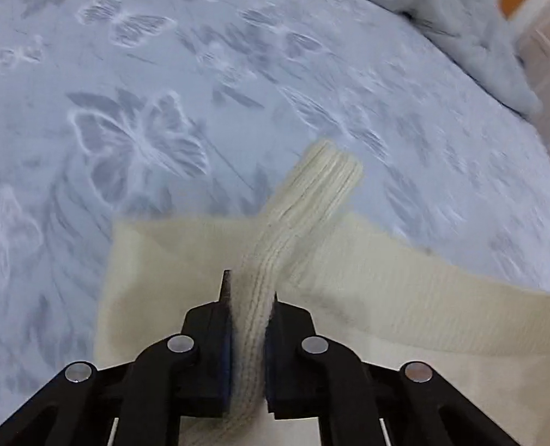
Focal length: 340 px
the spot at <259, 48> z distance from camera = 16.6 inches
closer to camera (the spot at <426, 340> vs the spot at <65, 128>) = The spot at <426, 340>
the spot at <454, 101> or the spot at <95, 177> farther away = The spot at <454, 101>
